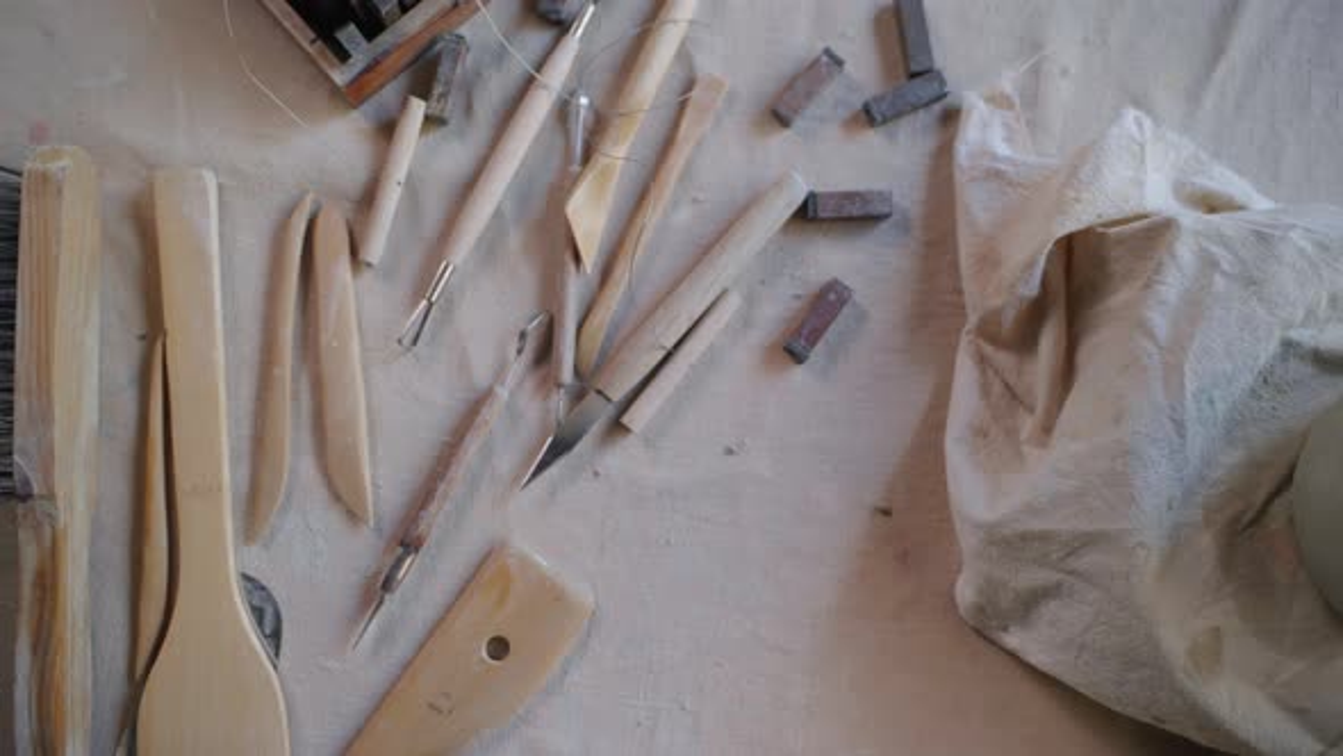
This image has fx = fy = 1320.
What's the range from the camera to the small metal tool located at column 451, row 472? Say it as you would aloud. Sixty-one centimetres.
Is the gap between the camera and the point at column 299, row 299 smaller than 40 centimetres? No.
Looking at this photo, what's the depth of the point at column 73, row 130? Say it as you would aloud. Sixty-three centimetres.
More than 100 centimetres between the camera and the pottery tool located at column 278, row 381? No.
Depth reading at the wooden-handled tool located at column 340, row 365? Say it as you would aloud. Sixty-two centimetres.
Distance of the point at column 834, row 224 from the lens? Say it as you would aloud. Sixty-six centimetres.
Tell me if the point at column 424, row 51 is beyond 100 centimetres from the camera. No.
